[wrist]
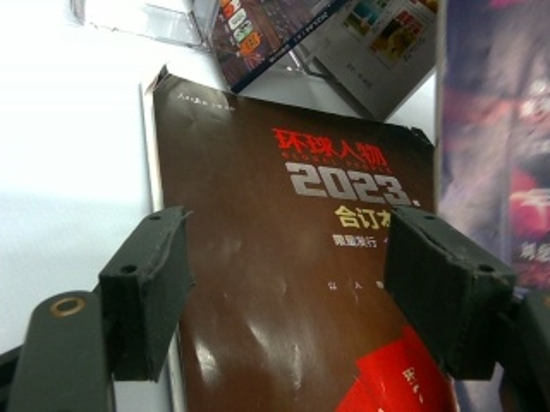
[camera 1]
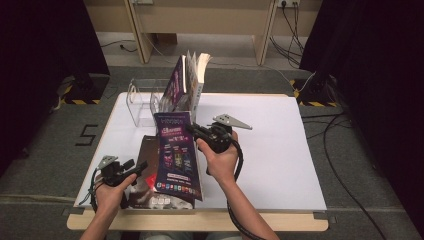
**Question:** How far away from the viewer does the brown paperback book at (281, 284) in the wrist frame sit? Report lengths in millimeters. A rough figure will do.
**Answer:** Approx. 142mm

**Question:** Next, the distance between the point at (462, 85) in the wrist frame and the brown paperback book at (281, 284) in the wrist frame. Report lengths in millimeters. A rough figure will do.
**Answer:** Approx. 114mm

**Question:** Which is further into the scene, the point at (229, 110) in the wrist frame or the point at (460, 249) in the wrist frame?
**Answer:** The point at (229, 110) in the wrist frame

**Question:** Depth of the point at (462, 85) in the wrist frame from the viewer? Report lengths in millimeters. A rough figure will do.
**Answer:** Approx. 162mm

